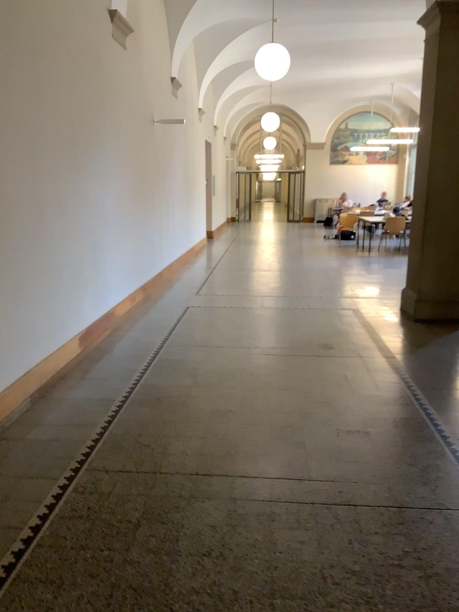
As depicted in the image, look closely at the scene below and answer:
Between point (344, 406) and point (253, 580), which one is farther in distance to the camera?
point (344, 406)

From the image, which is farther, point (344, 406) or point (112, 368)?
point (112, 368)

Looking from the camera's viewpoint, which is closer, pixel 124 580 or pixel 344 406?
pixel 124 580

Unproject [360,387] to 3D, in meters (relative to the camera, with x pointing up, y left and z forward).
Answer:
(-0.68, -1.02, 3.91)

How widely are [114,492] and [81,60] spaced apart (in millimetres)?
3684

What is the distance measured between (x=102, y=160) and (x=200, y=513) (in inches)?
141

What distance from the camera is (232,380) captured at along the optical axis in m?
4.01

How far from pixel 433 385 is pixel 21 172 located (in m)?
3.35

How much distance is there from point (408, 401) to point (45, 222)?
2.96 metres

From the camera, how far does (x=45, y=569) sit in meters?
2.00

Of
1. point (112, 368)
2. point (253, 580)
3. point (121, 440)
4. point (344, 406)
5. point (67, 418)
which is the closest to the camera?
point (253, 580)

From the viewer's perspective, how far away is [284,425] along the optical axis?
3254 millimetres

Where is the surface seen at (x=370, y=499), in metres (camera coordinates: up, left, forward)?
(-0.97, -0.69, 2.48)

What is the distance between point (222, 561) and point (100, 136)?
3985 millimetres

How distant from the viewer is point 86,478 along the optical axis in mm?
2627

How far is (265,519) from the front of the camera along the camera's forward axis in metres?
2.33

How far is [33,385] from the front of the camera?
377 cm

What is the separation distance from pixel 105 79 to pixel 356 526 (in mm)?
4496

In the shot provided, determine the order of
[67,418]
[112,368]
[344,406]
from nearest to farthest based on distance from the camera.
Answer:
[67,418], [344,406], [112,368]

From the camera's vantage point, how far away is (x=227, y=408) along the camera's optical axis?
3.50 metres

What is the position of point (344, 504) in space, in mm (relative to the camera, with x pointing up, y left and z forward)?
(-982, -554, 2439)

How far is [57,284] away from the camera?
4.07 meters

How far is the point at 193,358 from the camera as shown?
4.47 metres
